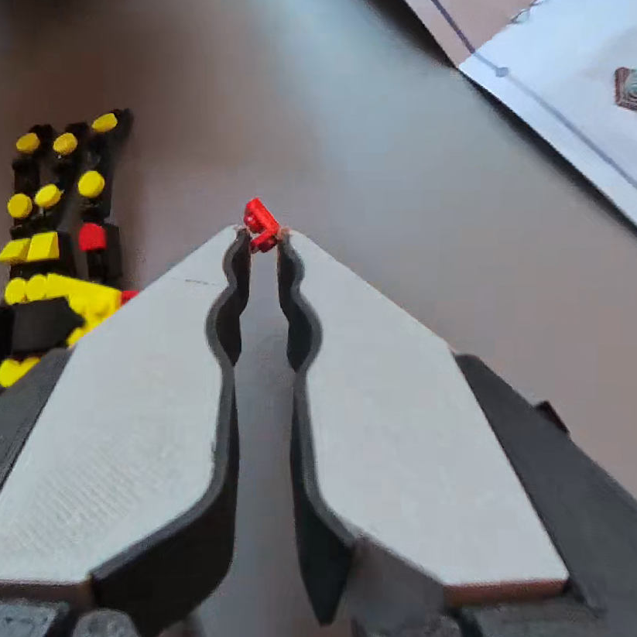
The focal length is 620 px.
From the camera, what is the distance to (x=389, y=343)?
0.328 feet

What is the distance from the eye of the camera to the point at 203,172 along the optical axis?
0.189m

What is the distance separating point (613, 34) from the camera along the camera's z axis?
155 millimetres

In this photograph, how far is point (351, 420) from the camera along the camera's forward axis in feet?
0.280

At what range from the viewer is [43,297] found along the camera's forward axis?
0.174 m

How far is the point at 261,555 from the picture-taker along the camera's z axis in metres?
0.158
